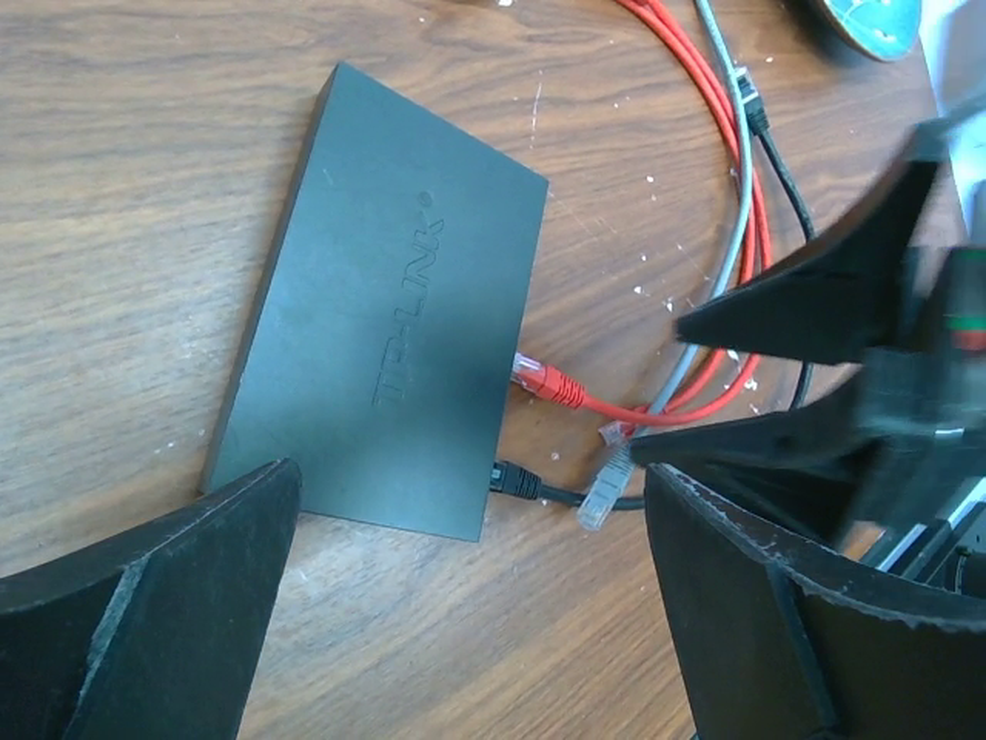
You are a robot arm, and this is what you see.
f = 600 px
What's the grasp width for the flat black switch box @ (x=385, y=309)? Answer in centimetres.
10.0 centimetres.
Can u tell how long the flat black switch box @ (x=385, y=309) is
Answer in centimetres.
15.7 centimetres.
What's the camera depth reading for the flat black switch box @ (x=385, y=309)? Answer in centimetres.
21.8 centimetres.
